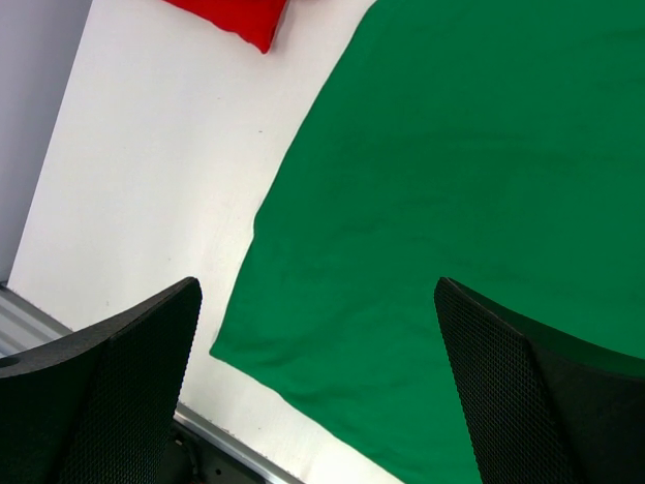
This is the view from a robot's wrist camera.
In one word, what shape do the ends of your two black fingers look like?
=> Pointed
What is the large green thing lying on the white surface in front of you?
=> It is a piece of green fabric, possibly a garment, spread out on the surface.
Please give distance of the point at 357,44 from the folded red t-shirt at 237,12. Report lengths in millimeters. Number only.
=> 110
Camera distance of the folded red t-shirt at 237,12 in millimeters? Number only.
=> 355
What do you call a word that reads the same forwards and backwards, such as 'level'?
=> A word that reads the same in both directions is called a palindrome.
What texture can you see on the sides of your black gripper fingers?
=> A fine mesh-like texture
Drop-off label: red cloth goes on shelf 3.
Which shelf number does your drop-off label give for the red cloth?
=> The label says the red cloth goes on shelf 3.
